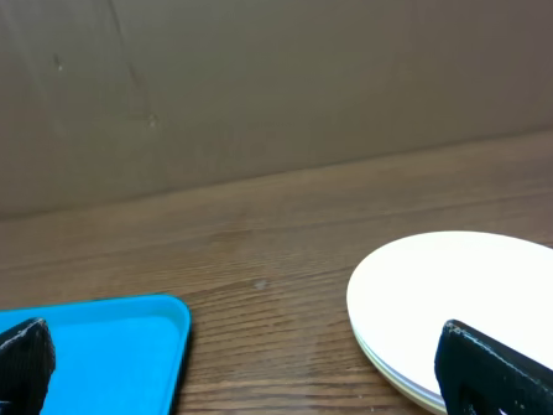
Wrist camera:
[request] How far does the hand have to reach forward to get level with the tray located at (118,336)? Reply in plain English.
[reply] Only counting the approach direction, the tray located at (118,336) is forward of the fingertip plane by 20.9 centimeters.
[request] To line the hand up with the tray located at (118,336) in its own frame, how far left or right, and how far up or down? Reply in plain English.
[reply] To center the tray located at (118,336) on the tool axis, the gripper moves 11.6 centimeters to the left and 20.1 centimeters down.
